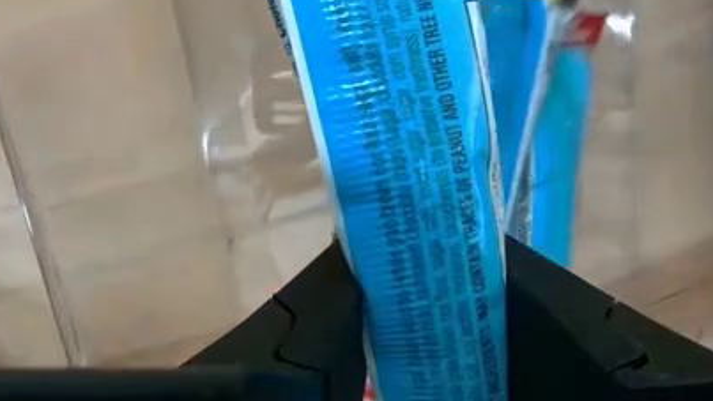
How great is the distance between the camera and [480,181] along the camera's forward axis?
7.7 centimetres

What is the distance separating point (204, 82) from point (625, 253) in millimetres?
168

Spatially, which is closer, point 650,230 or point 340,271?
point 340,271

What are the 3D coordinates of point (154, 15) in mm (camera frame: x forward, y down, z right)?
(194, -63, -69)

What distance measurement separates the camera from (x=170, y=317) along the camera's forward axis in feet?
0.754

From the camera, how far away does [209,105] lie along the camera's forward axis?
203 mm

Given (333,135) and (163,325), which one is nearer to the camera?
(333,135)

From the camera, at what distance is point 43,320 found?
231 mm

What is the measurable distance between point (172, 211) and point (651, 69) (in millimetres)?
180

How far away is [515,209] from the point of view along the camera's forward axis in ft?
0.653

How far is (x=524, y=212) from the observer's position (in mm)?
200

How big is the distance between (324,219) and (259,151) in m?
0.035

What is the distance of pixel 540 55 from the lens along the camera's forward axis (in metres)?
0.182

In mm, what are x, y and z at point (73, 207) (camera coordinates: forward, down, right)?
(217, 2, -105)

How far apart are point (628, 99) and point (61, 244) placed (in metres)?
0.216

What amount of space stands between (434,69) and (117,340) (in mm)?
205

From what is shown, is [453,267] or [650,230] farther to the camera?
[650,230]

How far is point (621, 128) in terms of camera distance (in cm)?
20.0

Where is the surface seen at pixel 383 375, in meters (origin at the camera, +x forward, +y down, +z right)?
(0.084, 0.025, 0.004)

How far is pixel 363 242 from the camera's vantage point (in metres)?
0.078

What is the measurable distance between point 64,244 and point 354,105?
186 millimetres
